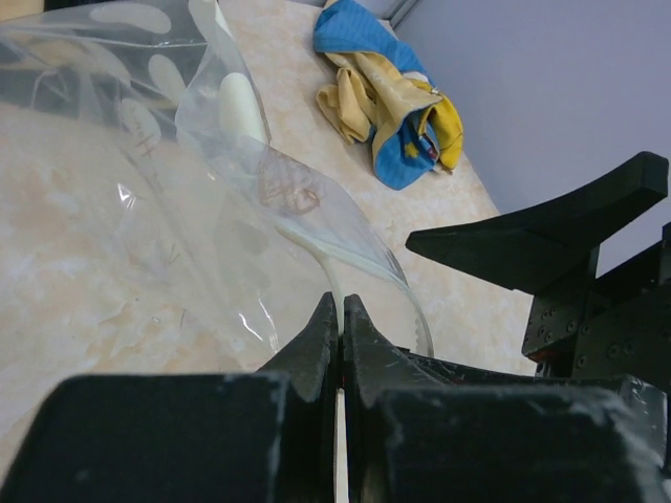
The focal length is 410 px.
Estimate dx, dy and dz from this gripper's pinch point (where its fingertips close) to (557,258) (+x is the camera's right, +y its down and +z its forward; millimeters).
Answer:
(106, -16, 52)

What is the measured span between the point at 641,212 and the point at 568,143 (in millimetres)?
608

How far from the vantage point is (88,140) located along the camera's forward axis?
0.36 meters

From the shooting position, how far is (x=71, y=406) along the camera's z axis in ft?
0.11

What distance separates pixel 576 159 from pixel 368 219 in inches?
15.84

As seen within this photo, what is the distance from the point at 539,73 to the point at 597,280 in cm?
62.9

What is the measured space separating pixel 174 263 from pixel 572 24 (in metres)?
0.69

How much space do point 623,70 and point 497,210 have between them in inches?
10.91

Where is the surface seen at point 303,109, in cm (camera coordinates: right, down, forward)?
(-5.1, -19.3, 55.4)

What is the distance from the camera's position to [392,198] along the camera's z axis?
58.6 centimetres

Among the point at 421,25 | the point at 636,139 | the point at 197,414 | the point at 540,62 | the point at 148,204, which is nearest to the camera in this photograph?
the point at 197,414

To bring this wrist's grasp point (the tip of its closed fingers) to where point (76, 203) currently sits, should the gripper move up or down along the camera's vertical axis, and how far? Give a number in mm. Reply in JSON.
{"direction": "up", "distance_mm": 60}

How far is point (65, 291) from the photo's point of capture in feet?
1.02

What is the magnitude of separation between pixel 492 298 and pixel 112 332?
0.51 m

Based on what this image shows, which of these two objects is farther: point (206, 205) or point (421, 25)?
point (421, 25)

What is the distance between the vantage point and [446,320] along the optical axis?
544mm

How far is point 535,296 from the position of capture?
0.23m

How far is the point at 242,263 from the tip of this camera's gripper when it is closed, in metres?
0.26

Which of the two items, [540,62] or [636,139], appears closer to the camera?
[636,139]

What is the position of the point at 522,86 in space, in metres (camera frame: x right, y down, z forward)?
(0.318, -0.290, 0.710)

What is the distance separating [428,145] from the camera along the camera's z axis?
58.3cm

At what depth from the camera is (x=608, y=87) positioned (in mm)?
624

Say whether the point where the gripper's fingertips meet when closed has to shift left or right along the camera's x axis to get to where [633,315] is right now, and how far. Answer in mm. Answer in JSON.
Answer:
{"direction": "right", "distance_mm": 104}

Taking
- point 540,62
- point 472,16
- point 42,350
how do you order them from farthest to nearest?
point 472,16 → point 540,62 → point 42,350

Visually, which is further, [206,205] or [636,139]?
[636,139]

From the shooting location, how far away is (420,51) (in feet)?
2.73

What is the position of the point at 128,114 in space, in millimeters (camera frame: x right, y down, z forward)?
(-196, -127, 374)
